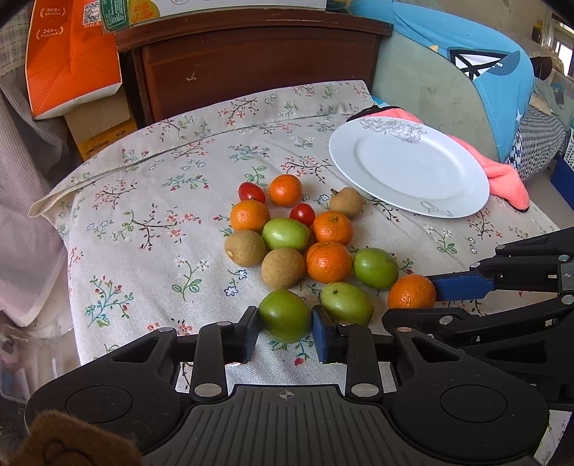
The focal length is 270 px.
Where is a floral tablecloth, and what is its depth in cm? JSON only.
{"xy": [150, 201], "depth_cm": 23.9}
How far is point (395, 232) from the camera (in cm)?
22.1
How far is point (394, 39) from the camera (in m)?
0.39
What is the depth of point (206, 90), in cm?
32.9
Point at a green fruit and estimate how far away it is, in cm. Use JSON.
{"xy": [285, 315], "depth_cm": 13.6}
